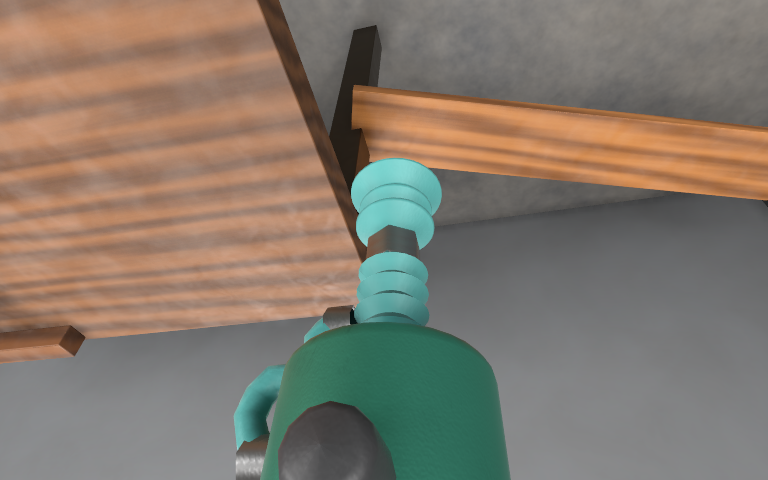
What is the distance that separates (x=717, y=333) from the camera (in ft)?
3.660

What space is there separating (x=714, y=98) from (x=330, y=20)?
104.3cm

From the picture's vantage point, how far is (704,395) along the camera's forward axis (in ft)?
3.365

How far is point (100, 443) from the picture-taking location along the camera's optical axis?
1.299 meters

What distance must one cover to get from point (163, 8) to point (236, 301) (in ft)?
1.240

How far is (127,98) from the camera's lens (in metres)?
0.401

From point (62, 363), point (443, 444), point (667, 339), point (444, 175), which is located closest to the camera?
point (443, 444)

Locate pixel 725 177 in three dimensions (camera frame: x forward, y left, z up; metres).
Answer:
(0.830, -0.629, 0.115)

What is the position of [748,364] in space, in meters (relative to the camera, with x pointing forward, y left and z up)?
(1.050, -0.850, -0.290)

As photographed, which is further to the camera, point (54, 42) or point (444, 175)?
point (444, 175)

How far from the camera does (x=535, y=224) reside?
150.1cm

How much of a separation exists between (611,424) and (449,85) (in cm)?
92.8

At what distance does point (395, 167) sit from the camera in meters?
0.115

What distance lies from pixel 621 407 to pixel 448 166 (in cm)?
71.3

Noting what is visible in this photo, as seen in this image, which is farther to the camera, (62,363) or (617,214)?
(62,363)

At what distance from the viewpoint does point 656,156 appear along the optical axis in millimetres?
804

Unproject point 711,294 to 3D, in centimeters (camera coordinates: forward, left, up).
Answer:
(119.0, -86.5, -14.4)

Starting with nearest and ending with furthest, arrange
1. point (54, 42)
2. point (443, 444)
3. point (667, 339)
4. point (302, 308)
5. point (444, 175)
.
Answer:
point (443, 444)
point (54, 42)
point (302, 308)
point (667, 339)
point (444, 175)

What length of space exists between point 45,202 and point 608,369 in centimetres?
117.4

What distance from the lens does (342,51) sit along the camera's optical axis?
46.03 inches

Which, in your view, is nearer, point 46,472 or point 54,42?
point 54,42

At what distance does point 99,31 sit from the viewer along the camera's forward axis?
0.360 m

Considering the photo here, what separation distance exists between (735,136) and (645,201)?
739 millimetres
